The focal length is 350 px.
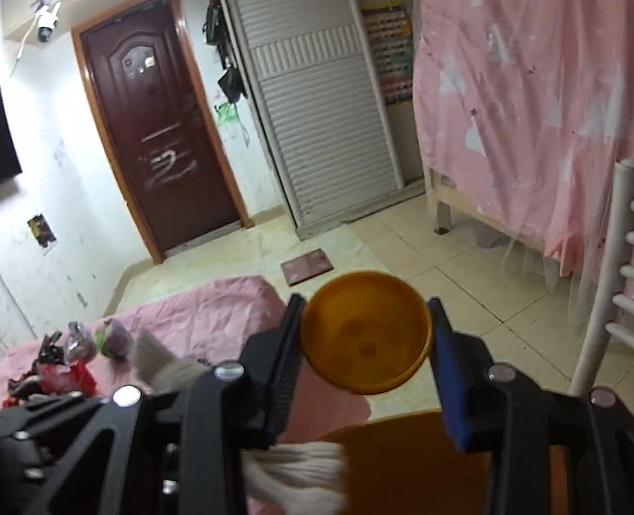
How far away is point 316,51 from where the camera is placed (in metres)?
1.794

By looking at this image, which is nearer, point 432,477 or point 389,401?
point 432,477

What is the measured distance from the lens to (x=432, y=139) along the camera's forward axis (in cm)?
151.8

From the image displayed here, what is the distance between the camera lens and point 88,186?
7.627ft

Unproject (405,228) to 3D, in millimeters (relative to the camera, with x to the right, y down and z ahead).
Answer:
(515, -168, 1993)

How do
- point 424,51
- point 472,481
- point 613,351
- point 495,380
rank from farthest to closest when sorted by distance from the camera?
point 424,51, point 613,351, point 472,481, point 495,380

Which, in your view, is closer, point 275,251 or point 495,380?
point 495,380

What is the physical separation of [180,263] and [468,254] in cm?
207.4

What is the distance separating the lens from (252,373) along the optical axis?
0.280 feet

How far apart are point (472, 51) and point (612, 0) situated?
63.1cm

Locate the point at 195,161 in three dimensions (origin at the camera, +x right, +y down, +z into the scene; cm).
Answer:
(-97.7, -72.9, 257.0)

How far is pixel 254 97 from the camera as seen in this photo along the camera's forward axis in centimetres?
182.9

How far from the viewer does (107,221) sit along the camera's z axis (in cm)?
248.4

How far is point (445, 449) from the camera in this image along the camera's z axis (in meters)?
0.337

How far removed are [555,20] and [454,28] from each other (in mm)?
507

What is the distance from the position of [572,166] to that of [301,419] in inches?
38.62

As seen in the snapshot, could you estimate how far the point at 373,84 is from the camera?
1.948 meters

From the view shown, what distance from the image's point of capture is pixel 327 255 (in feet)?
6.619

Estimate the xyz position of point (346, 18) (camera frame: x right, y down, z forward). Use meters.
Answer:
(0.137, -1.425, 1.737)

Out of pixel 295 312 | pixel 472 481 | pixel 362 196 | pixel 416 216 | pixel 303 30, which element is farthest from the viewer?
pixel 362 196

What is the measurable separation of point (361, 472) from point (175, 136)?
267.3 cm

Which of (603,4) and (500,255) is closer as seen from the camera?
(603,4)

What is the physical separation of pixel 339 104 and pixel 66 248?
6.544 feet
